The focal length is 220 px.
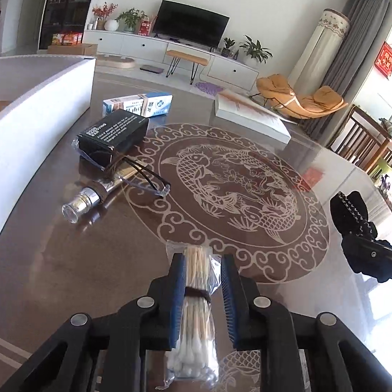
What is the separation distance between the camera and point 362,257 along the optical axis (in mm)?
160

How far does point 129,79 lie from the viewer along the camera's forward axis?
541 mm

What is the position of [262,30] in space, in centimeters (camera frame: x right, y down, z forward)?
(87.0, -221.8, 220.9)

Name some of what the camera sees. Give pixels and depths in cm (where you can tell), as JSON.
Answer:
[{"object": "blue-and-white carton", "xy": [138, 104], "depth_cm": 36.1}, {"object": "black box", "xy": [113, 132], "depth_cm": 27.5}, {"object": "flashlight", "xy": [91, 197], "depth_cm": 20.9}, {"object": "white open box", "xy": [9, 135]}]

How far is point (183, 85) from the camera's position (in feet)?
7.41

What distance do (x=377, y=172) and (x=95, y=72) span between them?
8.090 feet

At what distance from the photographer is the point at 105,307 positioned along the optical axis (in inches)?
6.30

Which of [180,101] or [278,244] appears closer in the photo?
[278,244]

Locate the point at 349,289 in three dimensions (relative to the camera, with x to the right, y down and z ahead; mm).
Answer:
(239, 143, 257)

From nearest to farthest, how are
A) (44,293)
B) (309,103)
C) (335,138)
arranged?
(44,293), (309,103), (335,138)

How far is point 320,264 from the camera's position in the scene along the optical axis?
0.904 feet

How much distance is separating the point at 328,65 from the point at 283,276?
3055mm

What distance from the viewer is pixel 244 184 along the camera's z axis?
13.60 inches

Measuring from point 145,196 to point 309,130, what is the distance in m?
2.89

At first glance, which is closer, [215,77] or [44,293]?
[44,293]

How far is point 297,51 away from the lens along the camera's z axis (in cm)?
233.6

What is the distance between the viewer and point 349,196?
0.697ft

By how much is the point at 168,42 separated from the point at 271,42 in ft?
4.47
